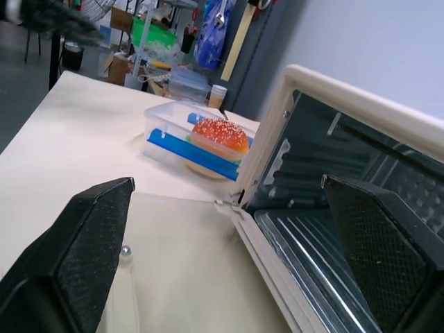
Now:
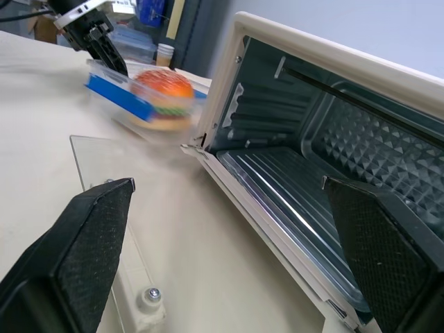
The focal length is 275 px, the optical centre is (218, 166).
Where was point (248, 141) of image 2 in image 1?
[292, 201]
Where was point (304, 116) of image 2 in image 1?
[361, 176]
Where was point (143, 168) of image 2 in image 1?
[173, 220]
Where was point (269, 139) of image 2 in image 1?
[317, 199]
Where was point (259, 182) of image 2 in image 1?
[300, 255]
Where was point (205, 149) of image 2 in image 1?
[242, 207]
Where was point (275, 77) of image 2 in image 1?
[328, 133]
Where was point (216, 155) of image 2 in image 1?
[253, 215]
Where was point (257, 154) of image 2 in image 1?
[300, 217]
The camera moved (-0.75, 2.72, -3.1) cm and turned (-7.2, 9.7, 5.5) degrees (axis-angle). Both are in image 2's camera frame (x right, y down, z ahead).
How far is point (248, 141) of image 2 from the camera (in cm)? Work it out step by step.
In image 1: (292, 201)
Lens distortion: small
With the camera's turn undone = (292, 201) rotated by (7.2, -9.7, -5.5) degrees = (245, 161)
Shift in y = 161 − 141 = 20 px
Pixels from centre = 161 − 166 = -5 px
Depth = (focal length × move down − pixels from centre × move ahead) / shift = (275 × 2.72 − (-5) × (-3.1)) / 20 = (748 − 15.5) / 20 = 732.5 / 20 = 36.6 cm
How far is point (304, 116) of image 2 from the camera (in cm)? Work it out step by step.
In image 1: (361, 176)
Lens distortion: small
With the camera's turn undone = (361, 176) rotated by (7.2, -9.7, -5.5) degrees = (306, 131)
Shift in y = 131 − 116 = 15 px
Pixels from centre = 131 − 166 = -35 px
Depth = (focal length × move down − pixels from centre × move ahead) / shift = (275 × 2.72 − (-35) × (-3.1)) / 15 = (748 − 108.5) / 15 = 639.5 / 15 = 42.6 cm
